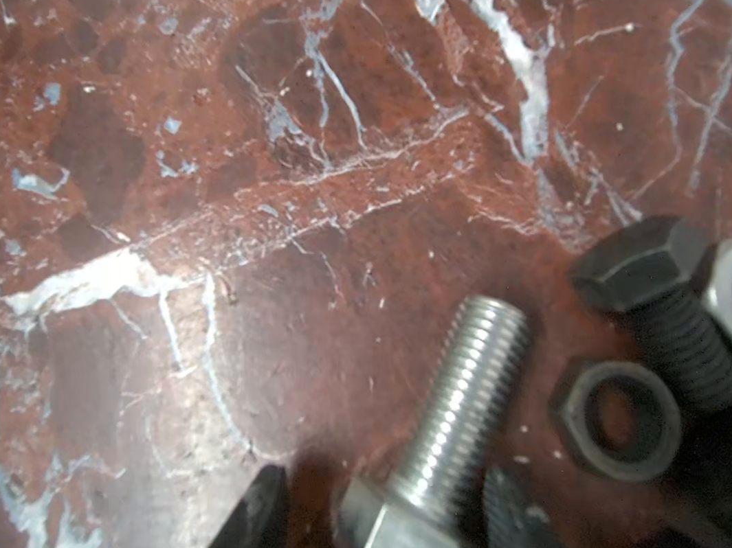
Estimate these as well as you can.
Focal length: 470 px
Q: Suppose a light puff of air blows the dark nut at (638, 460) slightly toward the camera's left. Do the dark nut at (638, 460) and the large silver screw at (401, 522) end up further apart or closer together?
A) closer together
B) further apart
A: A
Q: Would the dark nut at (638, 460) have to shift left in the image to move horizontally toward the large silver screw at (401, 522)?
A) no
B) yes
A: B
